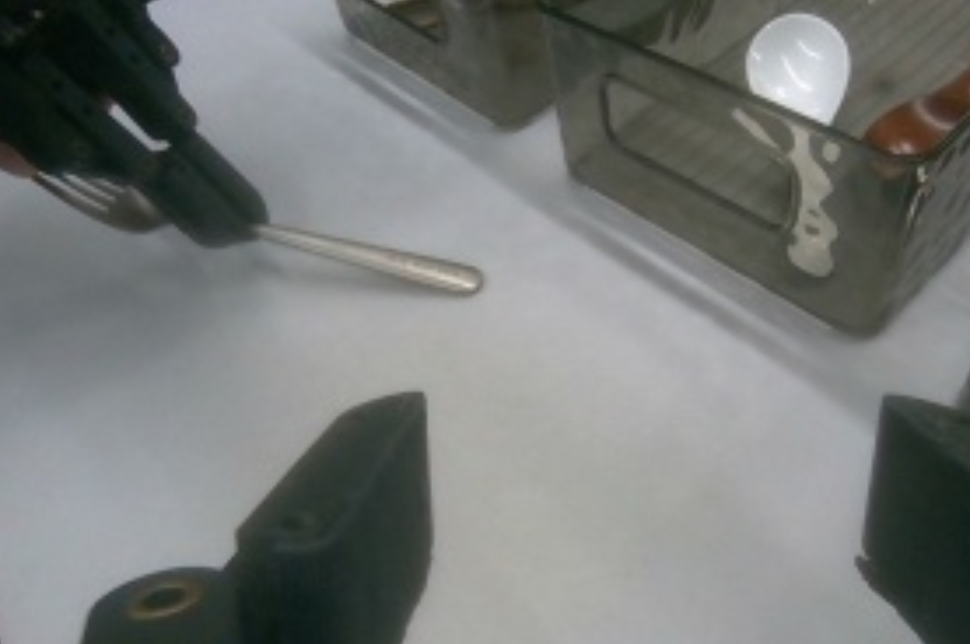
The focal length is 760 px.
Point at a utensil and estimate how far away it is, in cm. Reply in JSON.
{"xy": [800, 50], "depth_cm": 32.3}
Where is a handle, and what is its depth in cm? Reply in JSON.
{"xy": [439, 274], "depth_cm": 29.4}
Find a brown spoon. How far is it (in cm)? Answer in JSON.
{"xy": [908, 131], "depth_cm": 28.8}
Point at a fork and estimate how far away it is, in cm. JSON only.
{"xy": [110, 201], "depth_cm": 28.2}
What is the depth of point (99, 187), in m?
0.271
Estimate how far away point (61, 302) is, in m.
0.321
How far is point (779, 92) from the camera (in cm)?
31.8
